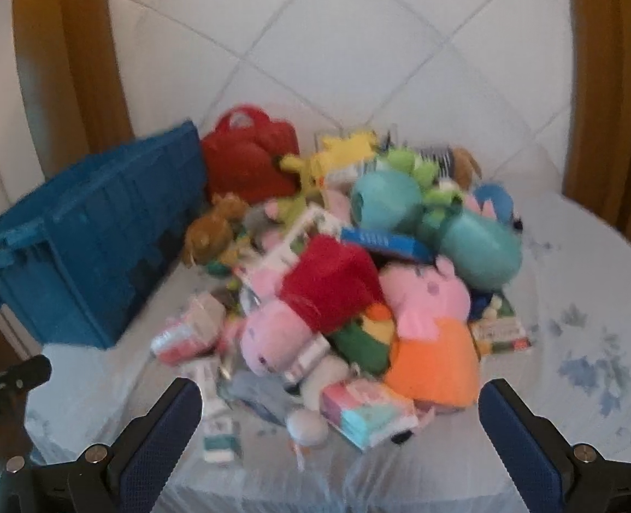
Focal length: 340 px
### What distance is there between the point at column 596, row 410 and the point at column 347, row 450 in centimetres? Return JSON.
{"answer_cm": 34.3}

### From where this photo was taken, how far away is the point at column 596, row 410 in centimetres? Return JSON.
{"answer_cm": 29.7}

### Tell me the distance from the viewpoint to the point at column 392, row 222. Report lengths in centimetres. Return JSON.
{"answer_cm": 42.8}

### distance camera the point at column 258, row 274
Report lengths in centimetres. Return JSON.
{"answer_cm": 44.2}

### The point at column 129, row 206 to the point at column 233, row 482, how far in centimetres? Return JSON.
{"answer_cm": 49.2}

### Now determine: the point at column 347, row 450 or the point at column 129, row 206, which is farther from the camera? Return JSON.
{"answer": "point at column 129, row 206"}

